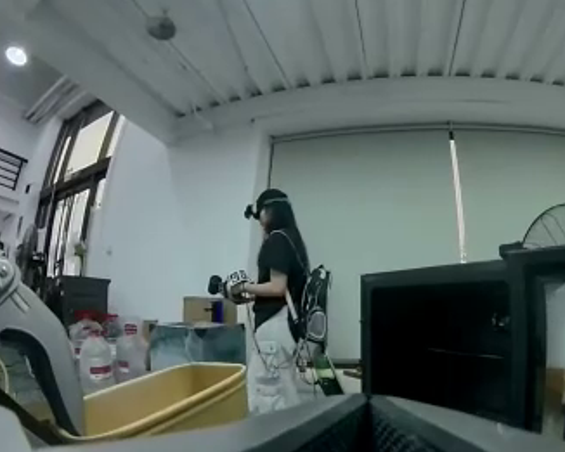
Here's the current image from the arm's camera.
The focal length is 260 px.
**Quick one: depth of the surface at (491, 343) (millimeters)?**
Its depth is about 365 millimeters.

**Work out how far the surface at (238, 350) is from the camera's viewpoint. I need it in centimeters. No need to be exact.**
About 205 centimeters from the camera.

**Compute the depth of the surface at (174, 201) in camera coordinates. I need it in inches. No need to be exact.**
119 inches from the camera.

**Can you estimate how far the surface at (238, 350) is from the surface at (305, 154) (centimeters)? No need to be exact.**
approx 197 centimeters

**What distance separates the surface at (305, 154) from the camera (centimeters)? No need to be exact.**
It's about 276 centimeters away.

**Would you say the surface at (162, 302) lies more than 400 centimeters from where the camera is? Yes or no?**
No.

